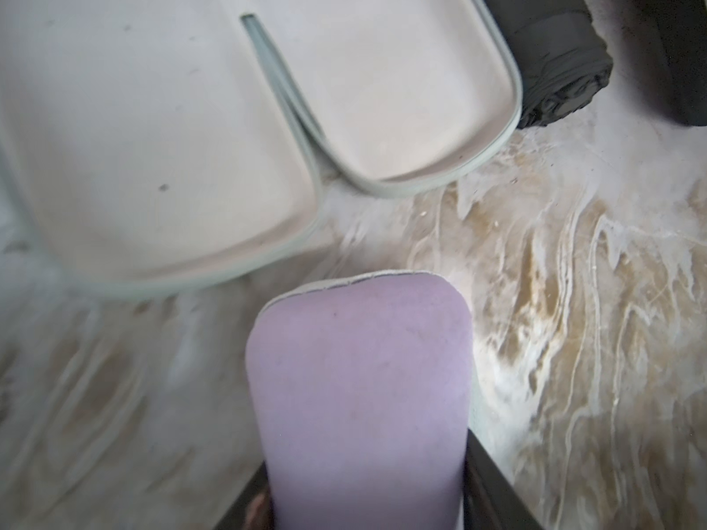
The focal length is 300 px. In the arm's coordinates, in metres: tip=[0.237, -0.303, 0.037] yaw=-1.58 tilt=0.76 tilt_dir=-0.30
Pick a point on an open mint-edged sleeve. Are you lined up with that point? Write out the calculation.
Open mint-edged sleeve: at (147, 138)
Going straight down, the gripper lands at: (366, 426)
Error right in the picture ≈ -0.089 m
Error up in the picture ≈ 0.103 m
Picture right, in the arm's axes = (cos(yaw), sin(yaw)) = (cos(-1.58), sin(-1.58)) = (-0.009, -1.000)
Picture up, in the arm's axes = (-sin(yaw), cos(yaw)) = (1.000, -0.009)
Move = error right × picture right + error up × picture up = -0.089 × (-0.009, -1.000) + 0.103 × (1.000, -0.009) = (0.104, 0.088) m
New position = tip + move = (0.237, -0.303) + (0.104, 0.088) = (0.341, -0.215) m
Distance to move = √(0.104² + 0.088²) = 0.136 m
Lined up (within 0.02 m)? 0.136 ≥ 0.02, so no
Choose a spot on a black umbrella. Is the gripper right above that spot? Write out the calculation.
Black umbrella: at (556, 60)
Going straight down, the gripper lands at: (366, 426)
Error right in the picture ≈ 0.079 m
Error up in the picture ≈ 0.148 m
Picture right, in the arm's axes = (cos(yaw), sin(yaw)) = (cos(-1.58), sin(-1.58)) = (-0.009, -1.000)
Picture up, in the arm's axes = (-sin(yaw), cos(yaw)) = (1.000, -0.009)
Move = error right × picture right + error up × picture up = 0.079 × (-0.009, -1.000) + 0.148 × (1.000, -0.009) = (0.147, -0.080) m
New position = tip + move = (0.237, -0.303) + (0.147, -0.080) = (0.384, -0.383) m
Distance to move = √(0.147² + (-0.080)²) = 0.167 m
Lined up (within 0.02 m)? 0.167 ≥ 0.02, so no
